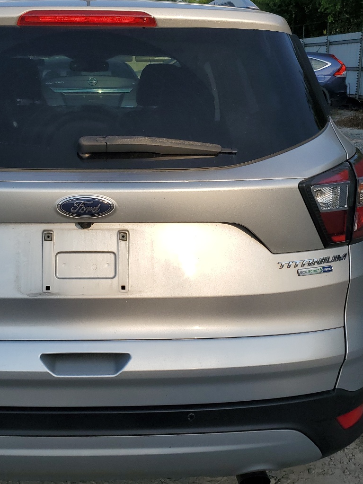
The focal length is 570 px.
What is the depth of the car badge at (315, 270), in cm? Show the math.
Endpoints: (297, 273), (333, 268)
True span ≈ 9.0 cm
Span in the image = √((333 − 297)² + (273 − 268)²) = 36 px
Distance = focal length × true span ÷ span in the image = 570 × 9.0 ÷ 36 = 142.5 cm
